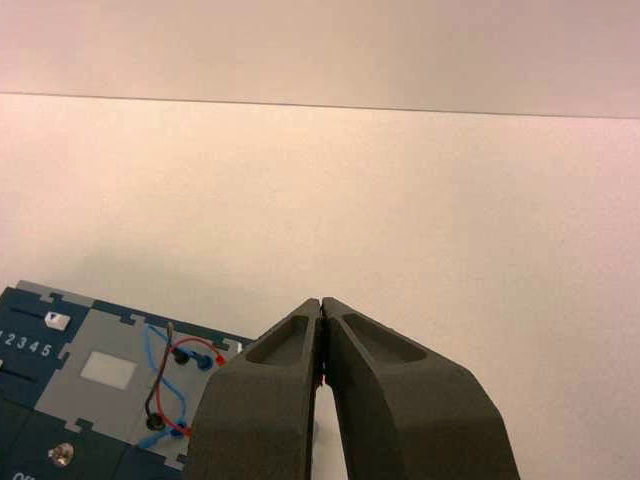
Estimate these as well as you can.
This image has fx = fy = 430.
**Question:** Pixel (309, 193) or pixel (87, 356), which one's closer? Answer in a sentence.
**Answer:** That would be pixel (87, 356).

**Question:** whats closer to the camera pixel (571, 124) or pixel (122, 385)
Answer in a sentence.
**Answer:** Pixel (122, 385) is closer to the camera.

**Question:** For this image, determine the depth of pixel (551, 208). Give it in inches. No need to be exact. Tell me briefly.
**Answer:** About 21 in from the camera.

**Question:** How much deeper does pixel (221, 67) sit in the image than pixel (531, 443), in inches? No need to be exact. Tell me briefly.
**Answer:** About 10 in further away.

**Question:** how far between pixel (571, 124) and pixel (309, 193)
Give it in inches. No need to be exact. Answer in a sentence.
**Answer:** My estimate is 15 in.

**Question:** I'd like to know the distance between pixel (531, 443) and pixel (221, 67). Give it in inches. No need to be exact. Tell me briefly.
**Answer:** Looks like 24 in.

